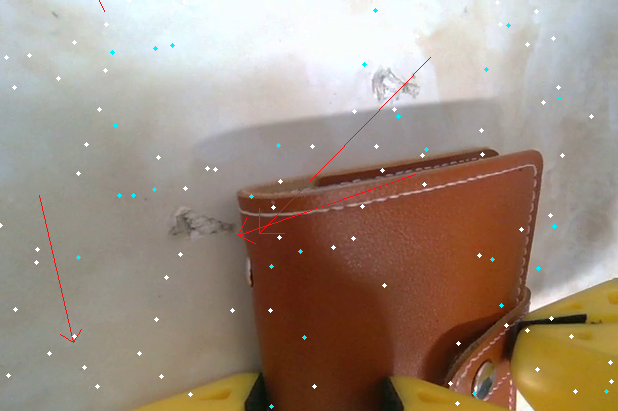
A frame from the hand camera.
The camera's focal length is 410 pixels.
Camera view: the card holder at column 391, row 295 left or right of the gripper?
Should be right.
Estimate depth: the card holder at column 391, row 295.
About 0.085 m.
